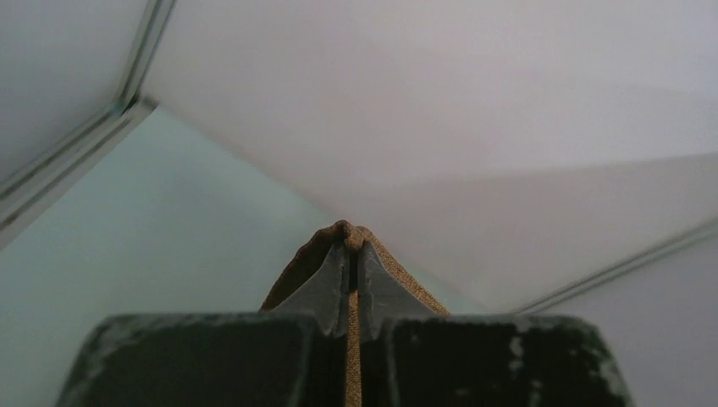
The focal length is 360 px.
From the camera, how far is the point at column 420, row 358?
1.2 inches
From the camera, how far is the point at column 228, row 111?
30.3 inches
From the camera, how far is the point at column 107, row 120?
27.3 inches
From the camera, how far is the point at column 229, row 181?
30.5 inches
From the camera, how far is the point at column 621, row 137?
28.7 inches
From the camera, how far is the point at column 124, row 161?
25.3 inches
